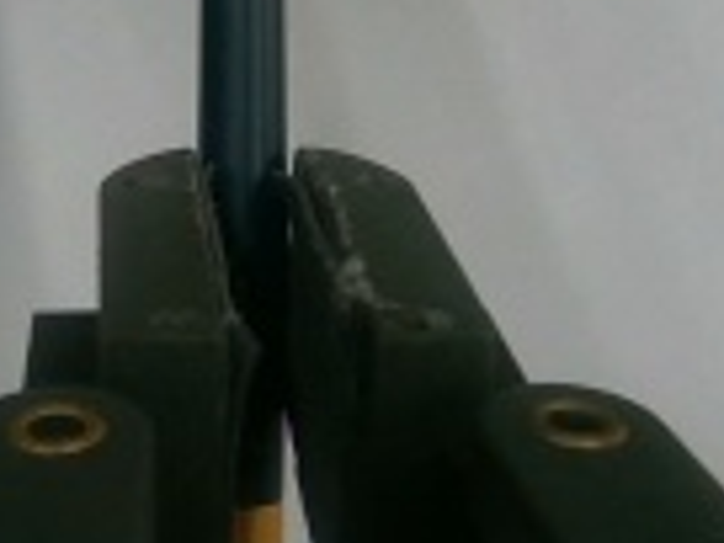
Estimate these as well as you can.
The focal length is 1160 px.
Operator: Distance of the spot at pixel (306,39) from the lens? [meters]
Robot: Estimated at 0.213m.
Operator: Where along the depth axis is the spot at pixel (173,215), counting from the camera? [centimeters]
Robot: About 9.8cm.
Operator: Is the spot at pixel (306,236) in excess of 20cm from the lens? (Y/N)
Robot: N
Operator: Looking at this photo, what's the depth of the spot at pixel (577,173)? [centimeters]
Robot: About 22.0cm.
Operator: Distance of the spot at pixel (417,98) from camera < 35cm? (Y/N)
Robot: Y
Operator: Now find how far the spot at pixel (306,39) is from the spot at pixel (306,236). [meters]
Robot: Just about 0.120m.
